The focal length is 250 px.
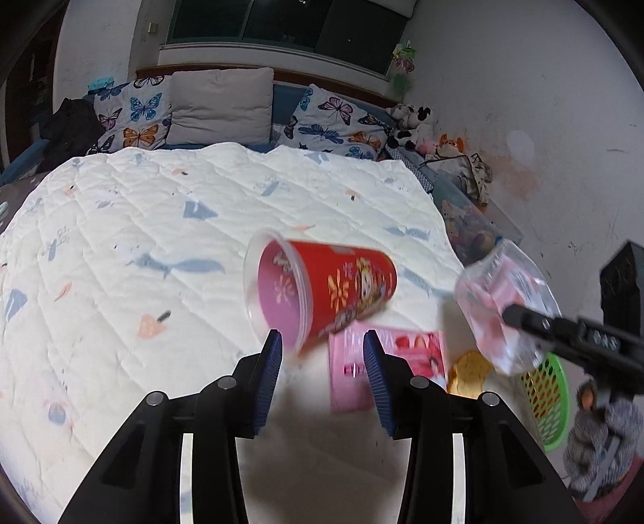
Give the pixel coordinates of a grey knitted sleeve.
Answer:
[596, 443]

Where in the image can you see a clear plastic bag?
(499, 298)

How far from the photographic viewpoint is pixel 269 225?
0.942 ft

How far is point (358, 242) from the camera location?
31.1cm

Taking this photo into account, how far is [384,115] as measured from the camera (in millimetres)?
1372

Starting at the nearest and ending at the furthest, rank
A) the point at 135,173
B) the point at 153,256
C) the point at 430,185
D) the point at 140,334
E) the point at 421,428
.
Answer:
1. the point at 421,428
2. the point at 140,334
3. the point at 153,256
4. the point at 135,173
5. the point at 430,185

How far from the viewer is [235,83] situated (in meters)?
0.975

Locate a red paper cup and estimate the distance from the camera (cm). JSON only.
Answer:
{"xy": [334, 290], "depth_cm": 15.7}

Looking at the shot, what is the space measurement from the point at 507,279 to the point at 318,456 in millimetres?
214

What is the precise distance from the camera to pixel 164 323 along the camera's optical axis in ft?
0.562

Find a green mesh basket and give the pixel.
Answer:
[548,403]

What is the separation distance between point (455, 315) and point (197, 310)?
0.283 m

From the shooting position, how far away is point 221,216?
0.900 feet

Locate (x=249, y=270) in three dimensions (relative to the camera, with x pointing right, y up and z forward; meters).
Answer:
(-0.064, 0.003, 0.214)

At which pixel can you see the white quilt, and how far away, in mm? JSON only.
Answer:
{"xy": [161, 226], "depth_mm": 237}

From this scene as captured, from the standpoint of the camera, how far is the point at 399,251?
1.063ft

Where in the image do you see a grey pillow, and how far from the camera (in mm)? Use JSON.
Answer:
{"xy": [221, 105], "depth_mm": 1017}

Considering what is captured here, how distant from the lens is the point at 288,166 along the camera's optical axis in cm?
39.6

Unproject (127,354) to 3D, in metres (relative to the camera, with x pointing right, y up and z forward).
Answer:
(-0.152, -0.062, 0.143)

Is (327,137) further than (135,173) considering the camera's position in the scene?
Yes

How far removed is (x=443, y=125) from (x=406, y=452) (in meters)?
1.685

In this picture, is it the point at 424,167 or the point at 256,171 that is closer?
the point at 256,171

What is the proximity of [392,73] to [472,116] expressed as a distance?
1.110 m
